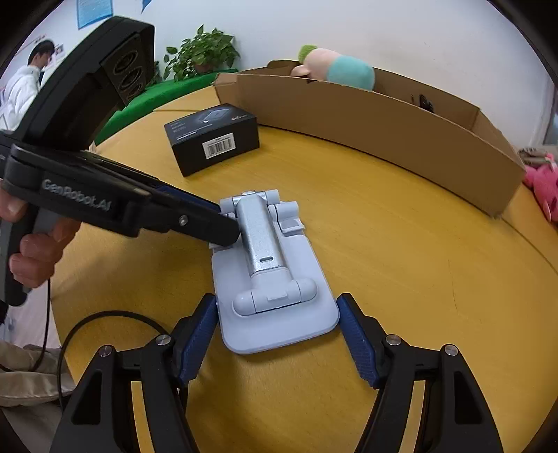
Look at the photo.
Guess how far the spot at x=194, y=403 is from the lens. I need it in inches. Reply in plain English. As far as I can tell, the spot at x=194, y=403 is 3.5 inches from the camera.
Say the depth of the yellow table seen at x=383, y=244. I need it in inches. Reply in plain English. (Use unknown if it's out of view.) The distance from the camera to the yellow table seen at x=383, y=244 is 5.8 inches.
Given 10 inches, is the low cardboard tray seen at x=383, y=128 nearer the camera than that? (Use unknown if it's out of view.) Yes
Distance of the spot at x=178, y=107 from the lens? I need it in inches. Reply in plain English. The spot at x=178, y=107 appears at a camera distance of 17.3 inches.
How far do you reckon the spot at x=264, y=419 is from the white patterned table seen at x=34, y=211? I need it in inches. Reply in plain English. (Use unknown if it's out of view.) unknown
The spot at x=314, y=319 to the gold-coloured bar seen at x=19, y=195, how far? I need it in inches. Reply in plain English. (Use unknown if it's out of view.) unknown
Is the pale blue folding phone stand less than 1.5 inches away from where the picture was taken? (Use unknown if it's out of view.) No
